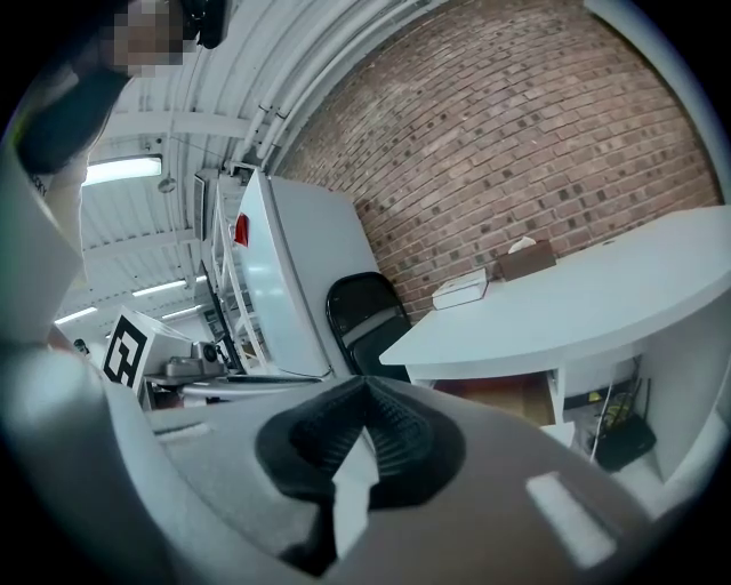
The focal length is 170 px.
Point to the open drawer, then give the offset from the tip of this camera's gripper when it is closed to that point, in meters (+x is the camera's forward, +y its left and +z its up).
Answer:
(503, 400), offset (0.242, -0.380, -0.242)

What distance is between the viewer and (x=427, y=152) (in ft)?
2.34

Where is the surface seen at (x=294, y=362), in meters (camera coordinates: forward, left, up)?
(0.687, 0.311, -0.308)

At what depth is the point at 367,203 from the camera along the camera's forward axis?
3.302ft

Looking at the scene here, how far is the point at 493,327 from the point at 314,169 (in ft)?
5.24

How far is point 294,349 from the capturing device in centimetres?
64.6

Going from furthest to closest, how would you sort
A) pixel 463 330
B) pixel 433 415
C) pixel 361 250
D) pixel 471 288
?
pixel 361 250, pixel 471 288, pixel 463 330, pixel 433 415

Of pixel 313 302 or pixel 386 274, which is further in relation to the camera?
pixel 386 274

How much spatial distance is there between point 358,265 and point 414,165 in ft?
2.03

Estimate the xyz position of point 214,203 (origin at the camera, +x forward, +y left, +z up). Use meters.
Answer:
(1.657, 1.959, 1.138)

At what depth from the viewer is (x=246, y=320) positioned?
89.1 centimetres

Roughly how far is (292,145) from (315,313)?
183.0 centimetres

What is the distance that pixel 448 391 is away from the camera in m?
0.48

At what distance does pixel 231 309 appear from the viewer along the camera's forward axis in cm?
160.0

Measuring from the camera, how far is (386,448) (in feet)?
0.26

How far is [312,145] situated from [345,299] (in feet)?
4.77

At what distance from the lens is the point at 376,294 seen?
79.4 cm

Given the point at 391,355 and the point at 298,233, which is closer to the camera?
the point at 391,355
